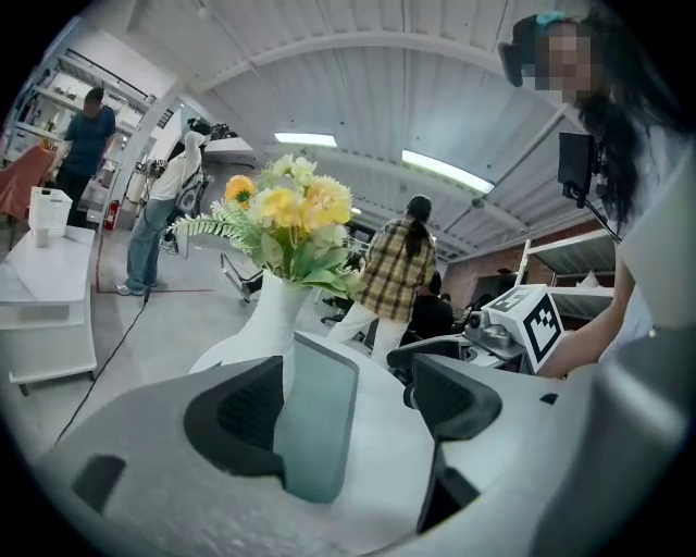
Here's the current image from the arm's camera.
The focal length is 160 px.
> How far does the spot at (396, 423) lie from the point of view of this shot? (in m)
0.26 meters.
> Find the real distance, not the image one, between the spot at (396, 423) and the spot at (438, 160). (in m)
2.37 meters.
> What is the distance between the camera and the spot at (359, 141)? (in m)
2.30 meters.
